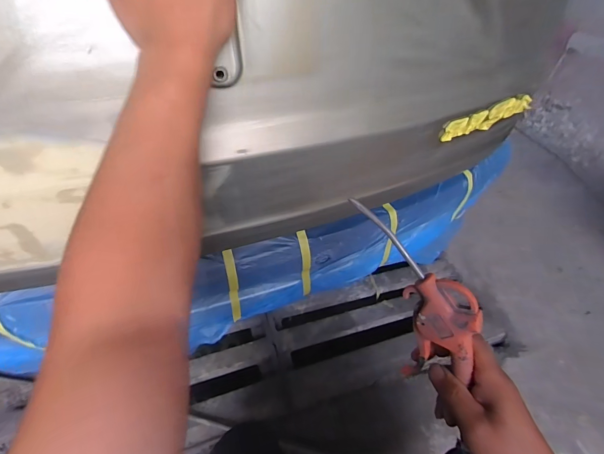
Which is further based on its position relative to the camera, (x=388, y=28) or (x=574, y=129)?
(x=574, y=129)

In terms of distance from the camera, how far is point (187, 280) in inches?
9.92

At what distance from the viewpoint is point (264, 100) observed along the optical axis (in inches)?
13.76

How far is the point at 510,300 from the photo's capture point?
123.3cm

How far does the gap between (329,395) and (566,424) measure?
712 mm

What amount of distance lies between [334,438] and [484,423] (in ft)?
2.535

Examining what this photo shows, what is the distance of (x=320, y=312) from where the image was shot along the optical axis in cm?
135.3

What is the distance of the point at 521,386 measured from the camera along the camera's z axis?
1.115 meters

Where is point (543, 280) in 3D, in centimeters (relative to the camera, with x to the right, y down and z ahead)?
(99.3, 22.1, 137.3)

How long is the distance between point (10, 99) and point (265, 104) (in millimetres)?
225

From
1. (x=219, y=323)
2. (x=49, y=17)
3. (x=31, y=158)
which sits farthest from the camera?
(x=219, y=323)

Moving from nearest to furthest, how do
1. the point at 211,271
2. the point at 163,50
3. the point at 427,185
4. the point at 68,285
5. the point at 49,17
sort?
the point at 68,285 < the point at 163,50 < the point at 49,17 < the point at 211,271 < the point at 427,185

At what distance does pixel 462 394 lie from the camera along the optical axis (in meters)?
0.306

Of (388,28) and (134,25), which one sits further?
(388,28)

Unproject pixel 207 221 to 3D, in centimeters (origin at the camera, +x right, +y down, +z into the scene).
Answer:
(-11.3, -0.7, 40.2)

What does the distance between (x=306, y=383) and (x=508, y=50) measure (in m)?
0.940

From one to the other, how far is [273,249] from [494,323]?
112.0cm

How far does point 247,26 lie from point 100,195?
20.9 cm

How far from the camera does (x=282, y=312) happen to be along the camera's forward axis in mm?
1165

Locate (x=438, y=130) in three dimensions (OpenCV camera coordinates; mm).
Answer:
(193, -136, 470)

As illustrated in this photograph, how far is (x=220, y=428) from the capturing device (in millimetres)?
909

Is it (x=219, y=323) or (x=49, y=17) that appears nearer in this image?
(x=49, y=17)

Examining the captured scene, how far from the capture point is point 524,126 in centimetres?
213.2
